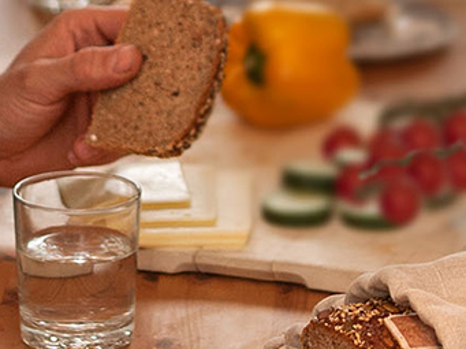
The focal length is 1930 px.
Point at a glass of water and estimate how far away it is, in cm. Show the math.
Location: (77, 259)
Edges: (75, 170), (77, 346)
Size in pixels = √((77 − 75)² + (346 − 170)²) = 176 px
True size ≈ 10.5 cm
Depth = focal length × true size ÷ size in pixels = 1930 × 10.5 ÷ 176 = 115.1 cm
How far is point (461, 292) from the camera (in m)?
0.98
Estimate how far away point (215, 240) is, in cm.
131.0
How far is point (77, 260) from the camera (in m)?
1.14
